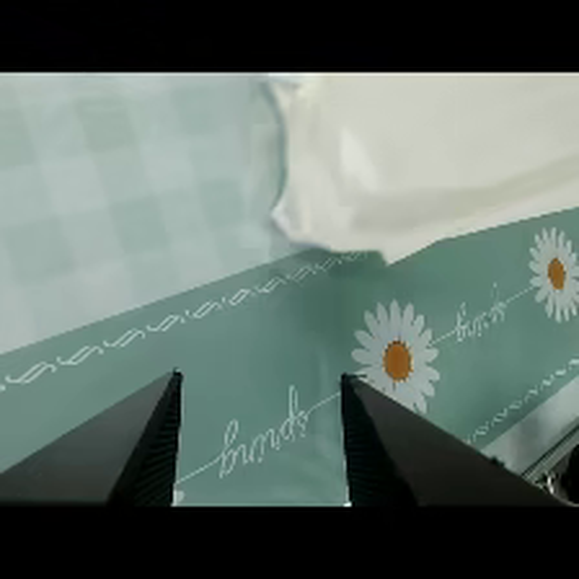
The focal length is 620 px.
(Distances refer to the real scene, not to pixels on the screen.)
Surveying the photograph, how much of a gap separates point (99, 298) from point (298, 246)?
19.0 cm

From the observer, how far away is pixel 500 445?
684mm

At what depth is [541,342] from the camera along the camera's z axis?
751 millimetres

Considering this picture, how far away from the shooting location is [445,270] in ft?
2.186

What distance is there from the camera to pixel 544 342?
75.4 cm

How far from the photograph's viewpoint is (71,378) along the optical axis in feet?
1.401

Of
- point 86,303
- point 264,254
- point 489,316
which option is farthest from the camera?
point 489,316

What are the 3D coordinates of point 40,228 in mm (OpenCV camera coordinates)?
(-158, -49, 427)

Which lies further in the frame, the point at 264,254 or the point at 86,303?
the point at 264,254

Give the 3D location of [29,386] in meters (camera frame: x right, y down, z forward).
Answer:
(-0.159, 0.058, 0.411)

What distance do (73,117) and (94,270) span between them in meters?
0.112

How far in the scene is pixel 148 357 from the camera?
18.15 inches

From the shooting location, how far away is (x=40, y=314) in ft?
1.379

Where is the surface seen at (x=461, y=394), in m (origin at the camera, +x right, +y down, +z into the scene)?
(0.203, 0.100, 0.657)

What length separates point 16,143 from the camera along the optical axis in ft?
1.389

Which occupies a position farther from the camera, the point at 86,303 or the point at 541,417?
the point at 541,417

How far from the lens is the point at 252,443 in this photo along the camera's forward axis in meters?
0.502

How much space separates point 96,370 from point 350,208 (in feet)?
0.948

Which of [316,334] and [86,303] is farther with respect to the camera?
[316,334]

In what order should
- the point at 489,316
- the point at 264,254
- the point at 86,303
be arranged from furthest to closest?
the point at 489,316
the point at 264,254
the point at 86,303

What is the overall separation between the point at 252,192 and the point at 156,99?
10.8 cm

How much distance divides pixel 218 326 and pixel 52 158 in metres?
0.176
